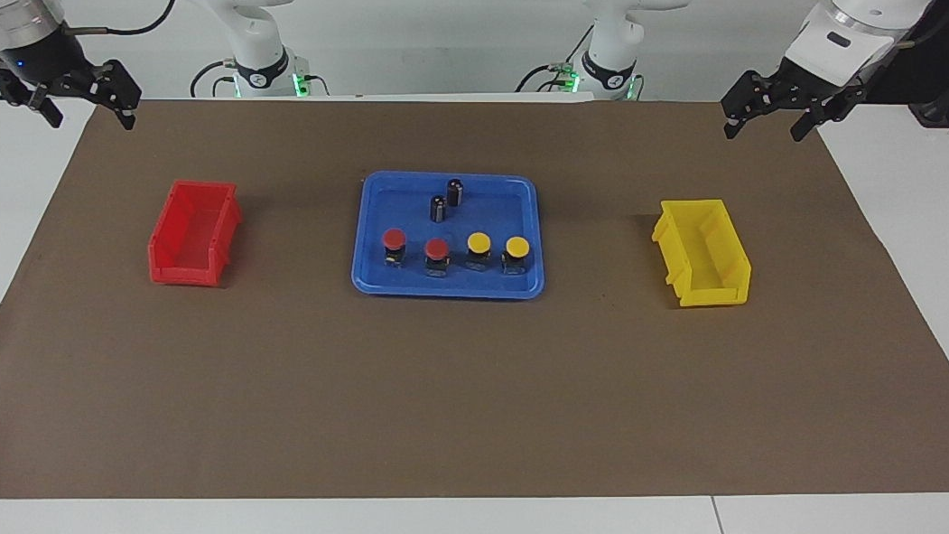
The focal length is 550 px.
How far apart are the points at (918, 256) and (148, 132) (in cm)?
154.4
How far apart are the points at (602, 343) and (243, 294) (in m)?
0.62
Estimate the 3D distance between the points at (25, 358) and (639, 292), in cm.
102.3
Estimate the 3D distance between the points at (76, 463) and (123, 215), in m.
0.44
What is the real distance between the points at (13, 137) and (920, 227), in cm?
183.4
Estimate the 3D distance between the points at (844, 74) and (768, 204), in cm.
62.1
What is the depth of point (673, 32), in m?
1.88
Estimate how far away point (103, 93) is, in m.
0.66
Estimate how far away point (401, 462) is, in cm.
80.9
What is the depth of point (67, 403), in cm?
84.8
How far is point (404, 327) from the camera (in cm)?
93.2
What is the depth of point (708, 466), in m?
0.81
